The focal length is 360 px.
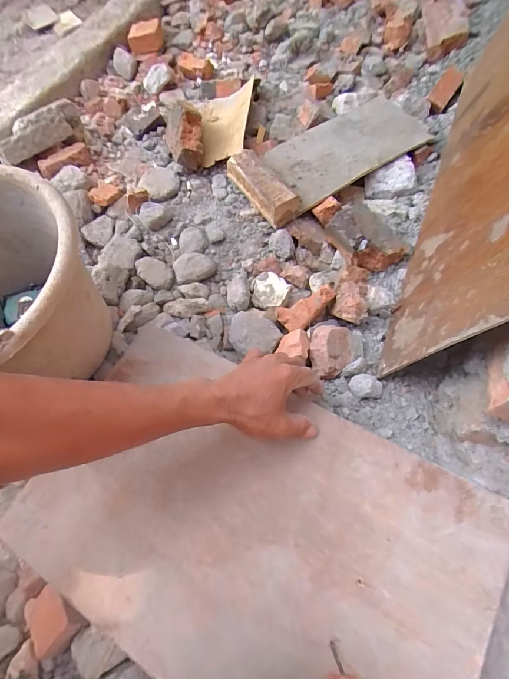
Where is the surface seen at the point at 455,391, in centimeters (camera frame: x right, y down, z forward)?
(23.2, 6.0, 41.4)

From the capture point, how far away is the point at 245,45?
0.92 m

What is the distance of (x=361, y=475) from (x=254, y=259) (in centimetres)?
38.3

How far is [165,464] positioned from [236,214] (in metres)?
0.45

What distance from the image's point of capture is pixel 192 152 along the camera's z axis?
2.214 ft

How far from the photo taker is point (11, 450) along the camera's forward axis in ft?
0.83

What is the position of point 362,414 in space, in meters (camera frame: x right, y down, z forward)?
(0.137, 0.094, 0.453)

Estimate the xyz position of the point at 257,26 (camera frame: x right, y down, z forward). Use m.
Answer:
(0.007, -0.811, 0.928)

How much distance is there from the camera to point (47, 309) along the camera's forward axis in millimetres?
334

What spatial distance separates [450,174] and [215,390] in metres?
0.52

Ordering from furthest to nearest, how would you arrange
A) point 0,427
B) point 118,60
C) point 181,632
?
point 118,60, point 181,632, point 0,427

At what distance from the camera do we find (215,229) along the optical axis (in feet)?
2.10

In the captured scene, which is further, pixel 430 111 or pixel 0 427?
pixel 430 111

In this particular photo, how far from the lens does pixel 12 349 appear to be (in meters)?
0.32

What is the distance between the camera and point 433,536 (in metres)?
0.35

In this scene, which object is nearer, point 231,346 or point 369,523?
point 369,523

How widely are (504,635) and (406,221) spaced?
0.56 meters

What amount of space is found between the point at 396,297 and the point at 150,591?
19.21 inches

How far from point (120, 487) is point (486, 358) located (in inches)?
16.73

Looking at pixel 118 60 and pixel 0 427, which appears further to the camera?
pixel 118 60

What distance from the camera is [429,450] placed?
0.41m

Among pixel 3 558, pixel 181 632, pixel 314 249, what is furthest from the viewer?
pixel 314 249

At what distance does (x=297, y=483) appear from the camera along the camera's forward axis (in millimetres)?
387
